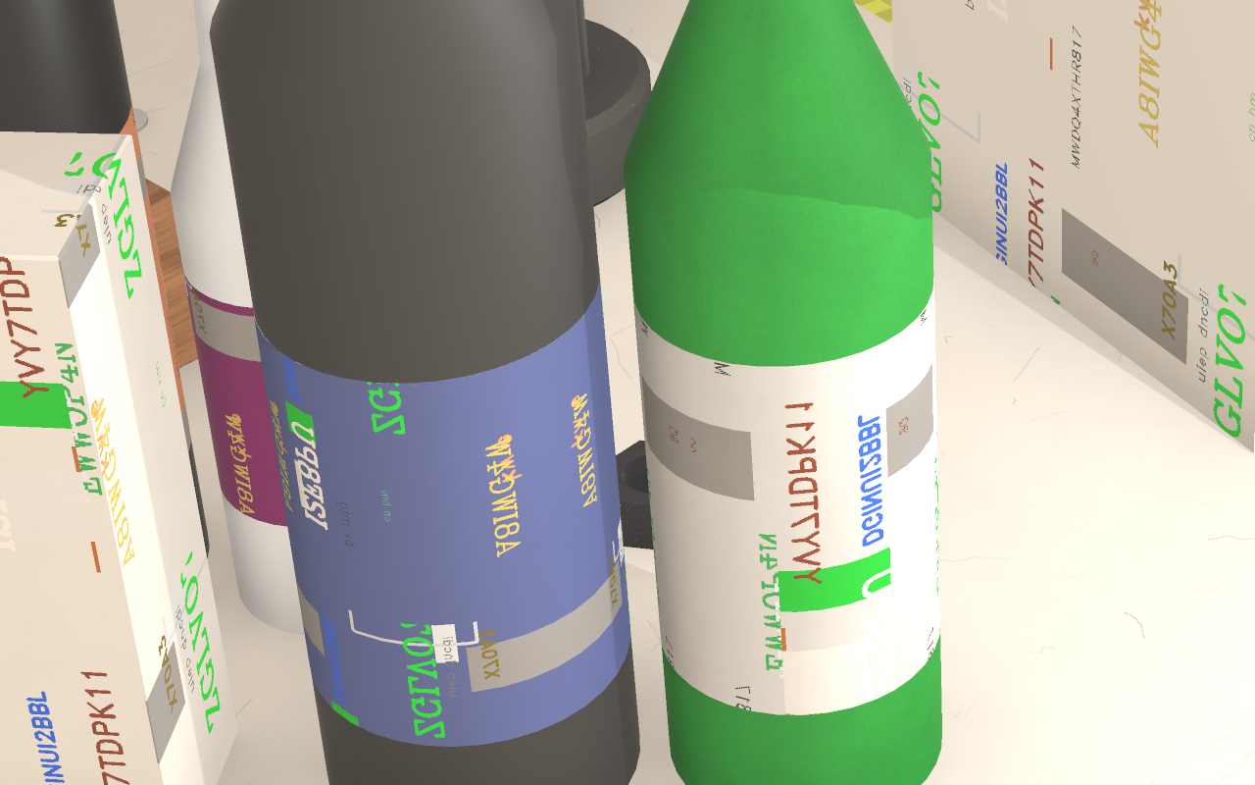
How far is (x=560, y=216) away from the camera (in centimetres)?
78.2

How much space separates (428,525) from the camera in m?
0.809

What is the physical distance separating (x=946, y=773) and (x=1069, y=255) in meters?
0.233

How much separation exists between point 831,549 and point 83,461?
0.188 meters

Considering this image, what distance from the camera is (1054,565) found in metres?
0.960

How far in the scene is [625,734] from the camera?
88.3cm

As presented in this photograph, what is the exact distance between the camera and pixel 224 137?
87.5cm

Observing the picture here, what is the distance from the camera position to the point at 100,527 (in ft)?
2.655

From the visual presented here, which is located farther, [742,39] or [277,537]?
[277,537]

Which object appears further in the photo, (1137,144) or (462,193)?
(1137,144)

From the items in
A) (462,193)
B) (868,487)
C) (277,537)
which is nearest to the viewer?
(462,193)

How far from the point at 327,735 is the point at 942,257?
326 mm

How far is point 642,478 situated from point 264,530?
0.124 metres

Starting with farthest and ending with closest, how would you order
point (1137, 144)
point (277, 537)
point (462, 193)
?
point (1137, 144) > point (277, 537) > point (462, 193)

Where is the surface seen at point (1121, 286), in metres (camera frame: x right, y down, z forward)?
(0.157, -0.034, 1.035)

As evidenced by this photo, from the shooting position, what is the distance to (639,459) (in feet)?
3.254

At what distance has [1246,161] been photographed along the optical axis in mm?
950

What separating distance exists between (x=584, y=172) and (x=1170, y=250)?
276mm

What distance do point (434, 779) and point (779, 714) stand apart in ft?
0.304

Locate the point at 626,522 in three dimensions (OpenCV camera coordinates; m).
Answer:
(0.000, 0.039, 0.977)

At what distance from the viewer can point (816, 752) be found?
2.813 feet

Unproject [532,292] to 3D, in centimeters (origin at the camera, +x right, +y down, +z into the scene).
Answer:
(-2.3, -2.4, 78.3)

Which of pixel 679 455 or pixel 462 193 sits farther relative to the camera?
pixel 679 455
